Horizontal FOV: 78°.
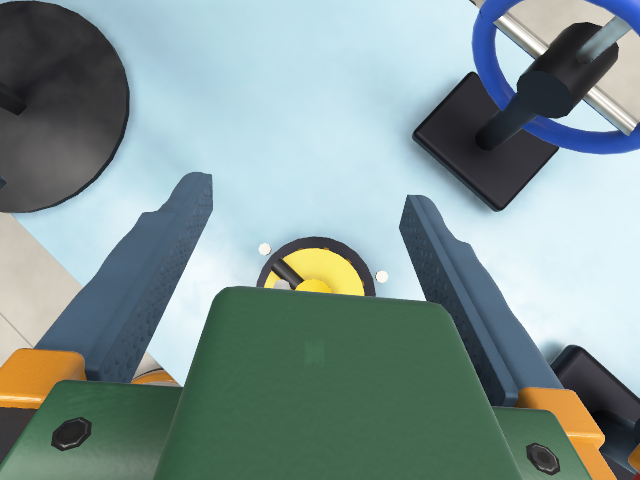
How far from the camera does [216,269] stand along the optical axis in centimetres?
45.0

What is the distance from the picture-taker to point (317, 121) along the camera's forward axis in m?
0.462

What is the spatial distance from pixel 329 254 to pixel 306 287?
0.118 feet

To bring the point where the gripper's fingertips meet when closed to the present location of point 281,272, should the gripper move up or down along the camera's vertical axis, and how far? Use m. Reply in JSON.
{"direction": "down", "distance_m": 0.044}

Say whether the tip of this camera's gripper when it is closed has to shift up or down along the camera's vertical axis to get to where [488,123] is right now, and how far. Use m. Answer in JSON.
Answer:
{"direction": "up", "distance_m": 0.099}

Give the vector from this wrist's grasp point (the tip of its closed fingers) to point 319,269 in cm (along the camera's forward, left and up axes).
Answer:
(17.9, -0.4, -4.2)

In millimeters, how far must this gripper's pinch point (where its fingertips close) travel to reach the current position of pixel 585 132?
278

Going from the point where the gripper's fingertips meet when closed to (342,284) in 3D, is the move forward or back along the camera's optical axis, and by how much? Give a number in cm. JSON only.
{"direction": "forward", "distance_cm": 17.8}

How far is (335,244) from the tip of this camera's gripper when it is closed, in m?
0.227

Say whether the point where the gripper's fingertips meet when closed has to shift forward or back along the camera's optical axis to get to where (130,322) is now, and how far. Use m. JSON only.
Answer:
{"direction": "back", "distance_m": 0.079}

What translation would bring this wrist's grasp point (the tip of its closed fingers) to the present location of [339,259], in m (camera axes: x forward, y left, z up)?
(0.180, -0.022, -0.034)

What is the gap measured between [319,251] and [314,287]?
3.3 centimetres

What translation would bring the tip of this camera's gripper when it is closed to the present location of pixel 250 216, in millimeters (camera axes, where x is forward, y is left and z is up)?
(286, 76, 11)

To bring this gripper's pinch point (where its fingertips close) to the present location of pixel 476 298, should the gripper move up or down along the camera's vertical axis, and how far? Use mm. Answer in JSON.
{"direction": "down", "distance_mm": 32}

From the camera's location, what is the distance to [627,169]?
44.9 cm

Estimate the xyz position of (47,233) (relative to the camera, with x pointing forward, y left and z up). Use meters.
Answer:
(0.458, 0.318, 0.008)

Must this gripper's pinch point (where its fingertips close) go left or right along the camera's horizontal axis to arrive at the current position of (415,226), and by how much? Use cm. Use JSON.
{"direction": "right", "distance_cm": 4.1}

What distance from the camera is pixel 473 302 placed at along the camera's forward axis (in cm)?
10.6

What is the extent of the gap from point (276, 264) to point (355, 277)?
0.070 metres

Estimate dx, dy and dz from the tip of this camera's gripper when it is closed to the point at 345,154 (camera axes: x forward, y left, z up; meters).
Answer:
(0.290, -0.034, 0.083)
